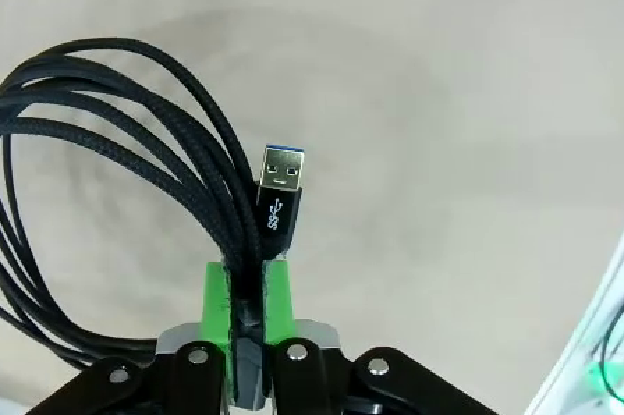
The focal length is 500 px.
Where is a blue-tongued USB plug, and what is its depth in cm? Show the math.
Pixel: (280, 191)
Edge pixels: (257, 200), (298, 206)
Span in pixels = √((298 - 257)² + (206 - 200)²) = 41 px
Physical span ≈ 1.3 cm
Depth = focal length · physical span / span in pixels = 500 · 1.3 / 41 = 15.9 cm
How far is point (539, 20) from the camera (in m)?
0.191
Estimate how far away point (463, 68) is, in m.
0.207
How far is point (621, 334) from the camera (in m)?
0.417
